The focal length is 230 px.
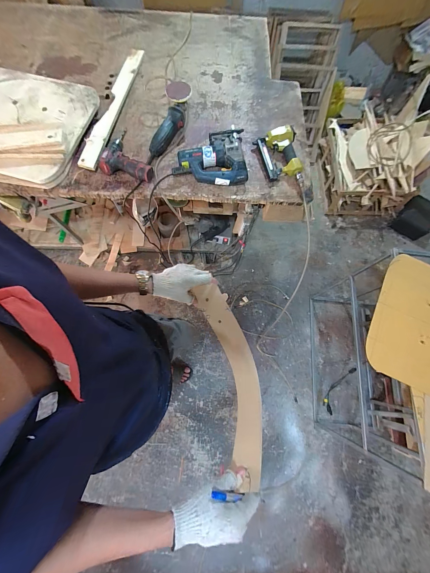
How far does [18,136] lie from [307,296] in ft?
5.098

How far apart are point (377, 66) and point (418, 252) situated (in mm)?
1414

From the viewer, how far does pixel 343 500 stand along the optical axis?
113.4 centimetres

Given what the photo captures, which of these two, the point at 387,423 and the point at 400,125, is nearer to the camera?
the point at 387,423

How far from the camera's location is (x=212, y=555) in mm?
1023

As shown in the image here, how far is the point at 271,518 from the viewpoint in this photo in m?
1.085

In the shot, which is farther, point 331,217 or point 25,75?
point 331,217

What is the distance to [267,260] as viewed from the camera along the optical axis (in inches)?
61.61

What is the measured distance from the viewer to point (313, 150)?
1.678m

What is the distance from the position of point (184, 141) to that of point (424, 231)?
5.226 feet

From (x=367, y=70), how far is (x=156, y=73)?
1.402 meters

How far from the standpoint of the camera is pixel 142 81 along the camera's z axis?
3.186 ft

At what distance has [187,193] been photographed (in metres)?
0.836

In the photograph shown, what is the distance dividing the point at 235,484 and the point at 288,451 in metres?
1.071

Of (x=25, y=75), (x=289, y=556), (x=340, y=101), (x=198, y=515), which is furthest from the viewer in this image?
(x=340, y=101)

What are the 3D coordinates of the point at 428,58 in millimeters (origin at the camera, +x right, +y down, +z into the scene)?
(1257, -1338, 1389)

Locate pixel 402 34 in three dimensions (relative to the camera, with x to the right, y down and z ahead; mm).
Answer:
(1050, -1407, 1324)

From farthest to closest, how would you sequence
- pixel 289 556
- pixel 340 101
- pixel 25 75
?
pixel 340 101 > pixel 289 556 > pixel 25 75

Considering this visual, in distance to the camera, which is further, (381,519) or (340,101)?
(340,101)

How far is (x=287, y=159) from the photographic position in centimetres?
87.8

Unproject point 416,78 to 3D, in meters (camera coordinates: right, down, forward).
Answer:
(1.236, -1.268, 1.439)

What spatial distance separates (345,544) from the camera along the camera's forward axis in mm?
1059

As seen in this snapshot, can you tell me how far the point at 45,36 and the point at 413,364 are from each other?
1.991m
